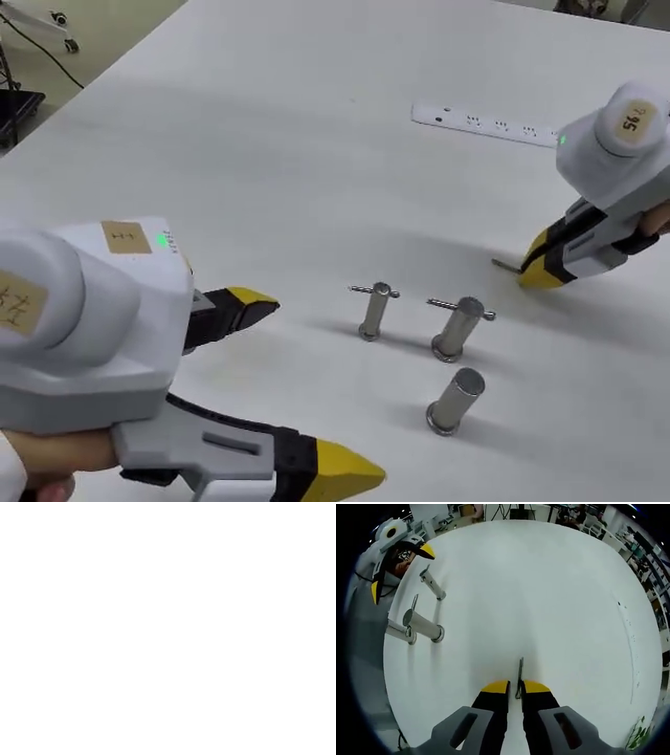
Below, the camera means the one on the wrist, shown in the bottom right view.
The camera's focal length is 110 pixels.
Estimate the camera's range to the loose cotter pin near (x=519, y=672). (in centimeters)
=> 12.6 centimeters
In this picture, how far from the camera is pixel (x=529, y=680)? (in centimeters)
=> 12.4 centimeters
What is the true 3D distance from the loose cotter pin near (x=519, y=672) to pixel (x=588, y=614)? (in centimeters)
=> 14.3 centimeters
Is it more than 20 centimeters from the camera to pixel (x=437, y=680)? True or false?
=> False
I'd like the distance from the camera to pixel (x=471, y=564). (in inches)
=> 7.2 inches
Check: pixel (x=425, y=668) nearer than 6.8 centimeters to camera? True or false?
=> False
